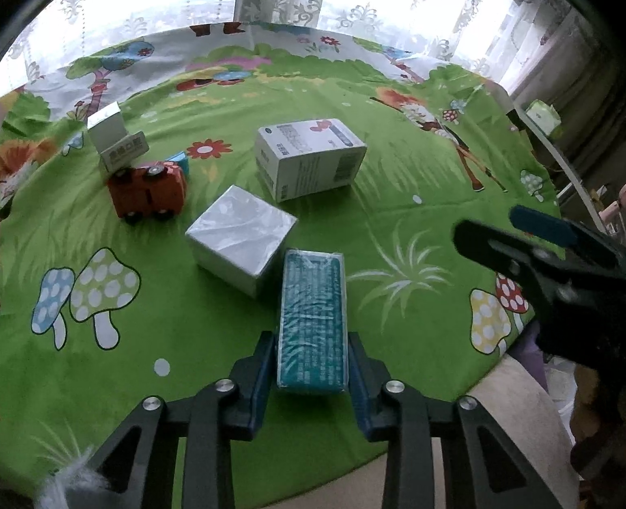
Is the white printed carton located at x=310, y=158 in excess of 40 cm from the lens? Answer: nope
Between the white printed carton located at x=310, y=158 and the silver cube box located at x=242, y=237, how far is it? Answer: 7.1 cm
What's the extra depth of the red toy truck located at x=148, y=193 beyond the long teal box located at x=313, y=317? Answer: 2.3 cm
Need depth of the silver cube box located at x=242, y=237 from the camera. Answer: 11.5 cm
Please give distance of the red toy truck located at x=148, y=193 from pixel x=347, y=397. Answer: 16.9 cm
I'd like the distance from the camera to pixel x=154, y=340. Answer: 10.9 cm
